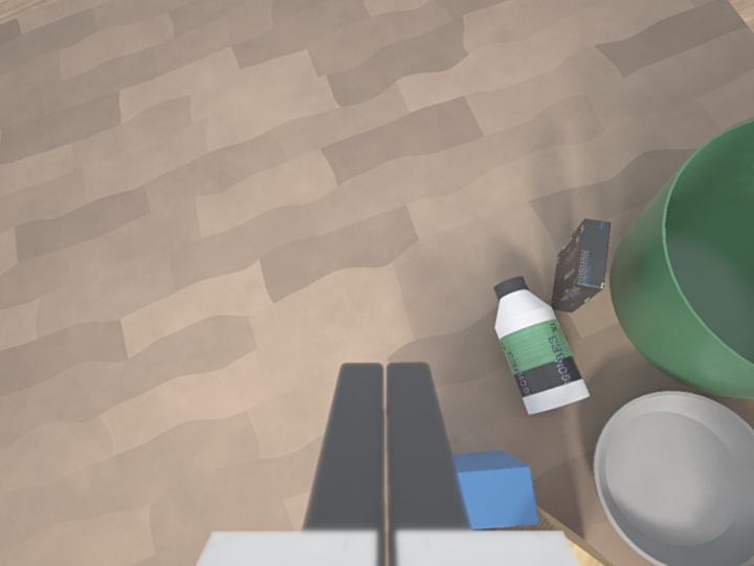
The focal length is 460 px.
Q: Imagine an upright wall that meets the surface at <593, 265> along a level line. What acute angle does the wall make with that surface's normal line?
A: 0°
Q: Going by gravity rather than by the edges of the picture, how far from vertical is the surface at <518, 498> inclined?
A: 90°
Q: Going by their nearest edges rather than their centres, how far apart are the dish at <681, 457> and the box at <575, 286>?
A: 3.5 inches
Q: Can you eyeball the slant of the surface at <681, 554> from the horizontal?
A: 49°
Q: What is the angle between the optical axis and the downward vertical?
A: 17°
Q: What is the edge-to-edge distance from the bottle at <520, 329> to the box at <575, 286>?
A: 0.3 inches
